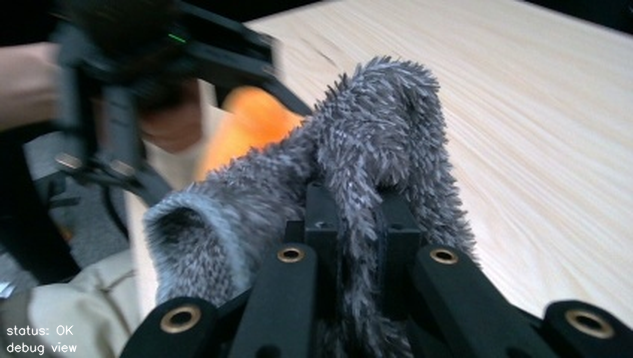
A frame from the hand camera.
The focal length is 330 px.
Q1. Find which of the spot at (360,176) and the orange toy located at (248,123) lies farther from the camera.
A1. the orange toy located at (248,123)

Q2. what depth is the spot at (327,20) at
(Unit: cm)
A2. about 50.7 cm

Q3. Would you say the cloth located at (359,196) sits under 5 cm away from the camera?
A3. no

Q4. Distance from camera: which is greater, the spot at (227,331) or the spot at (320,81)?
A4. the spot at (320,81)

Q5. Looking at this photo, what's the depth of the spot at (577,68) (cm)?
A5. about 36.2 cm

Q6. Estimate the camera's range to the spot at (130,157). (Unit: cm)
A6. about 14.4 cm

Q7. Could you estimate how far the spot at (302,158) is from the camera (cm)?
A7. about 10.0 cm

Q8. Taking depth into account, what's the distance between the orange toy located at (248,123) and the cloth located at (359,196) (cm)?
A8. about 8.7 cm

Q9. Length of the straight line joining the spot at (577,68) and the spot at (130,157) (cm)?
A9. about 45.0 cm

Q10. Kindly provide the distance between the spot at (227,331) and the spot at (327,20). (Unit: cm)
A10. about 52.5 cm

